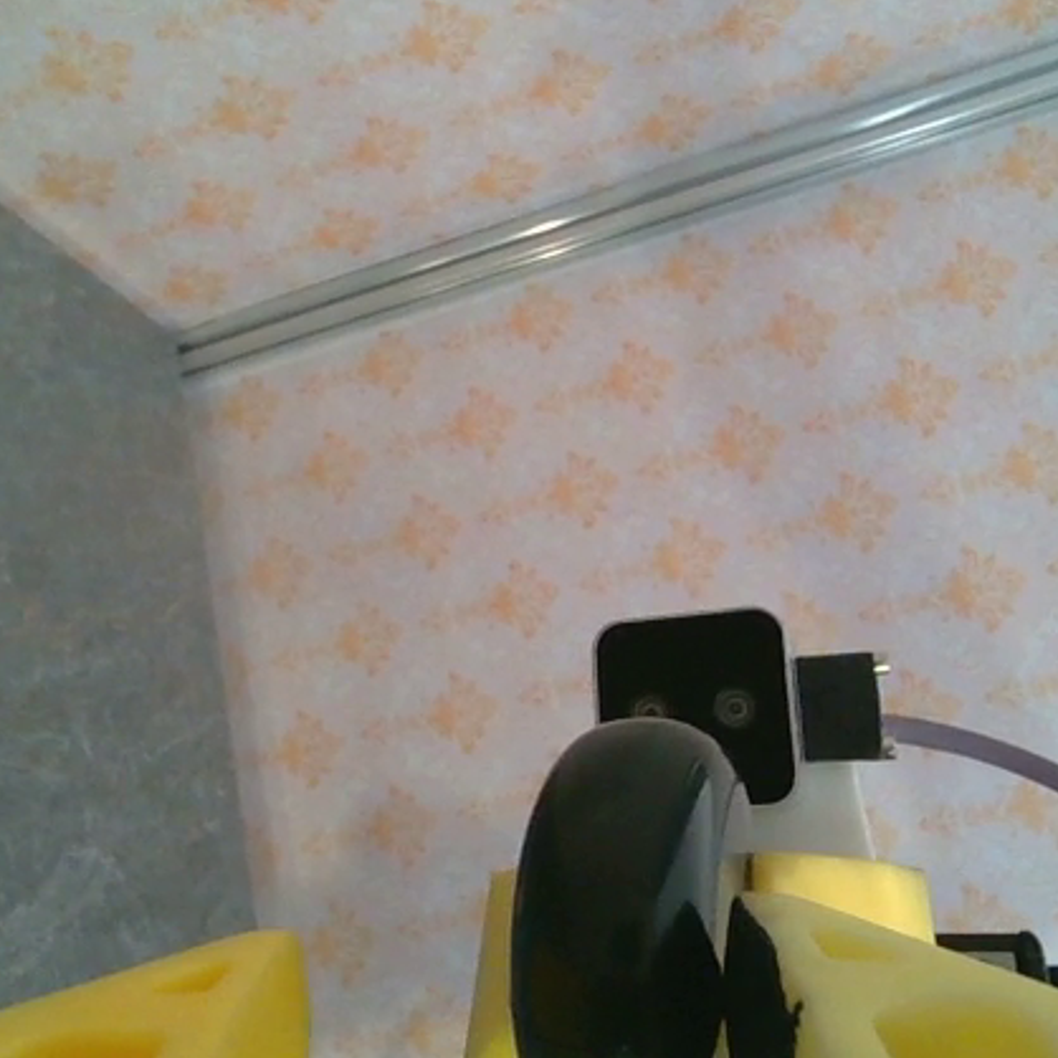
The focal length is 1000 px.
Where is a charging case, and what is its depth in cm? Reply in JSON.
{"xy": [626, 950], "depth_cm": 8.7}
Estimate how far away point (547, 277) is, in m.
0.777
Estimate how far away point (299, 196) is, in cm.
68.6
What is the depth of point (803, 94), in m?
0.694
